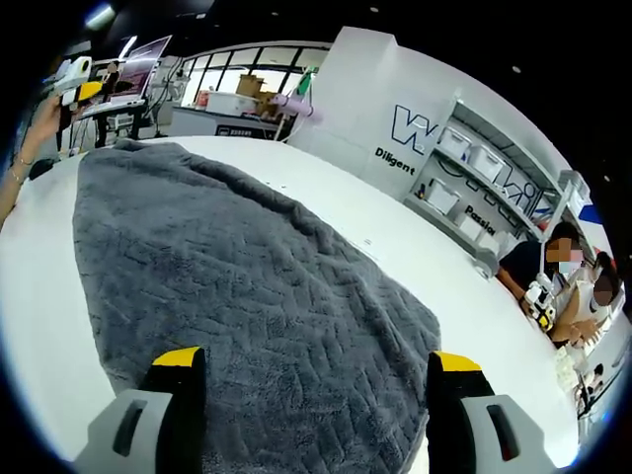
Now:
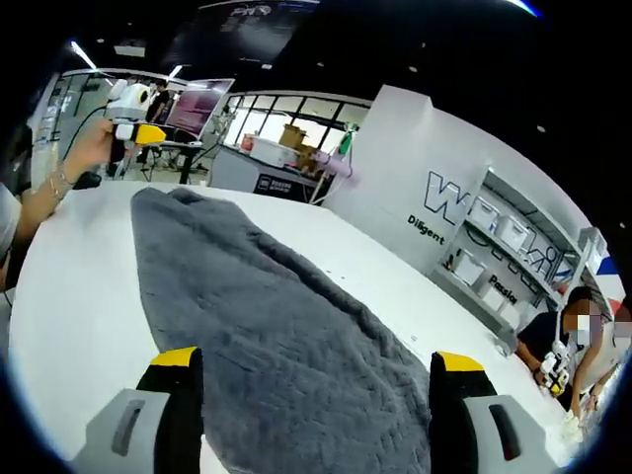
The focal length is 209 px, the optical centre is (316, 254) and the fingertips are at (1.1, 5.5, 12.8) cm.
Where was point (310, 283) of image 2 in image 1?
[238, 189]
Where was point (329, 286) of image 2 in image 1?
[257, 188]
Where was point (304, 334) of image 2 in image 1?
[216, 228]
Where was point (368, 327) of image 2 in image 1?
[302, 223]
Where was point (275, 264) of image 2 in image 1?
[203, 177]
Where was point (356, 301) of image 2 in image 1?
[289, 199]
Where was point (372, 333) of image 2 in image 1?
[307, 229]
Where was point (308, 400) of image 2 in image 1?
[207, 295]
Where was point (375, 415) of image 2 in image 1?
[301, 317]
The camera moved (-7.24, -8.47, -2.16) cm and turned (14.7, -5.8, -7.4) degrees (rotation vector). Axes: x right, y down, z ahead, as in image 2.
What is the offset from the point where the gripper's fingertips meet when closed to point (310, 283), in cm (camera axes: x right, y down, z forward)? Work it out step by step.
In image 1: (238, 189)
Lens distortion: too large to triangulate
Estimated depth ≈ 34.9 cm
Right of the camera = (x - centre x) · depth / focal length = (310 - 316) · 34.9 / 209 = -1.0 cm
Down from the camera = (y - centre y) · depth / focal length = (283 - 254) · 34.9 / 209 = 4.8 cm
From the fingertips = (right, down, depth) - fingertips = (-1.0, 4.8, 34.9) - (1.1, 5.5, 12.8) = (-2.1, -0.7, 22.1) cm
Between the fingers? no
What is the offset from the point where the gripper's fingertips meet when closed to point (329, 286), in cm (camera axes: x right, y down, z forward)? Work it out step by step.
In image 1: (257, 188)
Lens distortion: too large to triangulate
Estimated depth ≈ 34.5 cm
Right of the camera = (x - centre x) · depth / focal length = (329 - 316) · 34.5 / 209 = 2.1 cm
Down from the camera = (y - centre y) · depth / focal length = (286 - 254) · 34.5 / 209 = 5.3 cm
From the fingertips = (right, down, depth) - fingertips = (2.1, 5.3, 34.5) - (1.1, 5.5, 12.8) = (1.0, -0.2, 21.7) cm
Between the fingers? no
